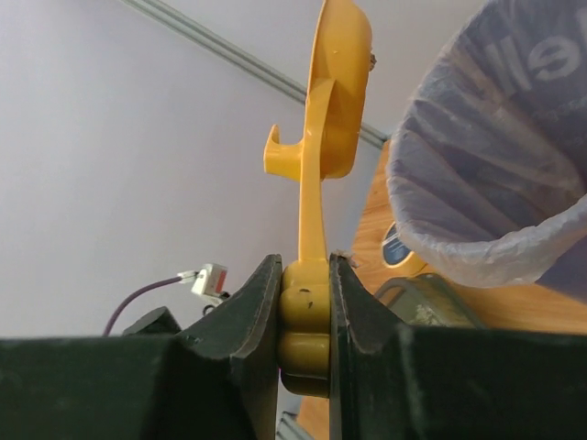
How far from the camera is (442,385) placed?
0.107 ft

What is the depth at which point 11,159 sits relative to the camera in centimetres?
73.7

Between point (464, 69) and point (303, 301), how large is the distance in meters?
0.337

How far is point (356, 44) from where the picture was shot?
0.197 m

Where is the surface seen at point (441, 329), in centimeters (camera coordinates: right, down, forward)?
(1.4, 1.0, 3.6)

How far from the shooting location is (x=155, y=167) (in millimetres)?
842

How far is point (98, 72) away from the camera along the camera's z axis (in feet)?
2.668

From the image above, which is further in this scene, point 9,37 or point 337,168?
point 9,37

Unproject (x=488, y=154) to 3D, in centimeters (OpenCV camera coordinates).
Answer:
(18.7, -6.3, 37.0)

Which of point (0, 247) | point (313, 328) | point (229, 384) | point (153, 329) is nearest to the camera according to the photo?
point (229, 384)

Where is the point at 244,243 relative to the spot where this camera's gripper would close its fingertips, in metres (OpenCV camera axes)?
(-0.114, 0.037, 0.752)

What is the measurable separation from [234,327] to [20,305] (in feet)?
2.678

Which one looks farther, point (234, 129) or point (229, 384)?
point (234, 129)

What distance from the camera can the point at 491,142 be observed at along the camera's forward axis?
14.49 inches

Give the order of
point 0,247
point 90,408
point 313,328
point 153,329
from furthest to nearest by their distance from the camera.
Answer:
point 0,247
point 153,329
point 313,328
point 90,408

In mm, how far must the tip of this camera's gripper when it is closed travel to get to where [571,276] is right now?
190

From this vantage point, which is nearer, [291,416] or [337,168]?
[337,168]

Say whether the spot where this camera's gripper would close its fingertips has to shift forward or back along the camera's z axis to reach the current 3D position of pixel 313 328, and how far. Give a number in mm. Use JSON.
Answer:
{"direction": "back", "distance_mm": 39}

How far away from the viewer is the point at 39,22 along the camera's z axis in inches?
30.67

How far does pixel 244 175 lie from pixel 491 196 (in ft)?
2.073

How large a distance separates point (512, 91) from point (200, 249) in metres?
0.672

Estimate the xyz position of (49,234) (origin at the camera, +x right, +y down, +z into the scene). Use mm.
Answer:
(-461, 27, 752)

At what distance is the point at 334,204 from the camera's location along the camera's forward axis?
39.45 inches

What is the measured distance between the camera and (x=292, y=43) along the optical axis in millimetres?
843

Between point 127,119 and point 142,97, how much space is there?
0.194 feet

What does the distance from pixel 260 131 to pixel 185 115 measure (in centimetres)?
17.4

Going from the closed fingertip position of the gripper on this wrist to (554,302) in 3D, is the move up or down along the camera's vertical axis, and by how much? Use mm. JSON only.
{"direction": "down", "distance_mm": 82}
